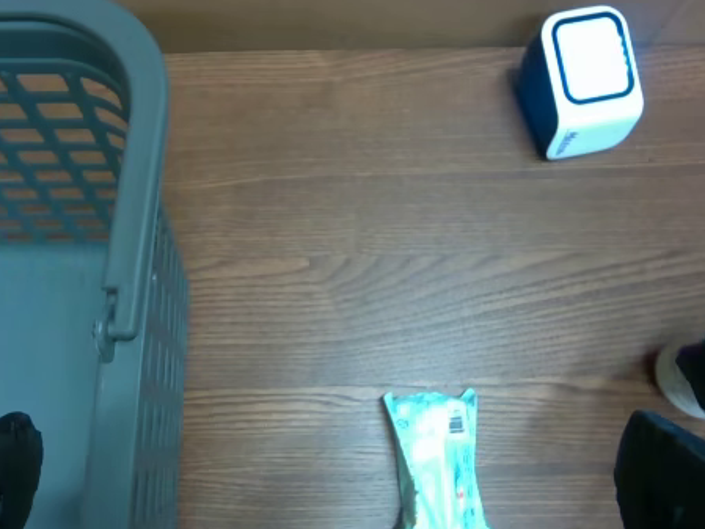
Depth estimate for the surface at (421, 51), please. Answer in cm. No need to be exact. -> I'd say 59 centimetres.
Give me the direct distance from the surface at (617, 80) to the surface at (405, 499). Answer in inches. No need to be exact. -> Close to 17 inches.
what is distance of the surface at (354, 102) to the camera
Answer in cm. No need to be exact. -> I'd estimate 56 centimetres.
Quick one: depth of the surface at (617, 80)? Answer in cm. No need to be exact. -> Depth: 51 centimetres.
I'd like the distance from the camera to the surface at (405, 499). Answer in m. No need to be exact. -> Depth: 0.41 metres.
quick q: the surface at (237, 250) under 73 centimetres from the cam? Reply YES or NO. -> YES
